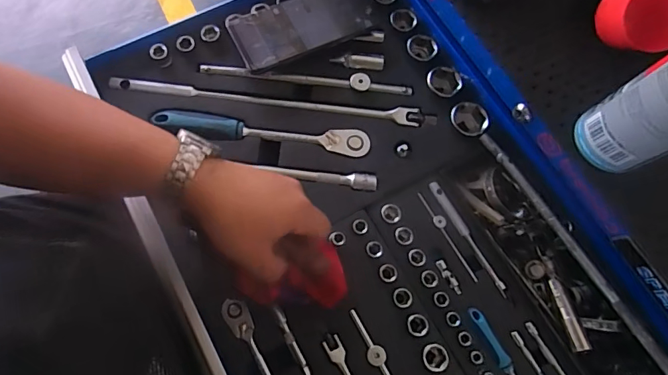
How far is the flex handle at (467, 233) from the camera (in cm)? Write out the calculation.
Edges: (431, 182), (506, 294)
Actual size ≈ 14.1 cm
Size in pixels = √((506 − 431)² + (294 − 182)²) = 135 px
Focal length ≈ 450 px
Depth = focal length × actual size ÷ size in pixels = 450 × 14.1 ÷ 135 = 47.0 cm
